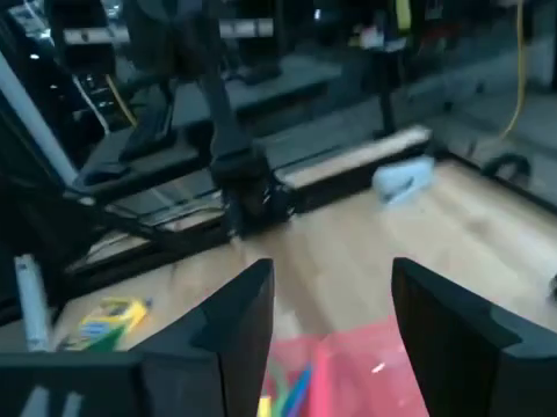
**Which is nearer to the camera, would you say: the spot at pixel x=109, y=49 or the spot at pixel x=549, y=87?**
spot at pixel x=109, y=49

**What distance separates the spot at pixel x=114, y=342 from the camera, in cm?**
52

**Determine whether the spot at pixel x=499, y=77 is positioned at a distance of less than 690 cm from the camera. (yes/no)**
Yes

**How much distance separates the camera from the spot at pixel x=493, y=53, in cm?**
350

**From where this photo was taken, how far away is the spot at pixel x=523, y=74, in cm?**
326

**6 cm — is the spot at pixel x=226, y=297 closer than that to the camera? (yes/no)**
No

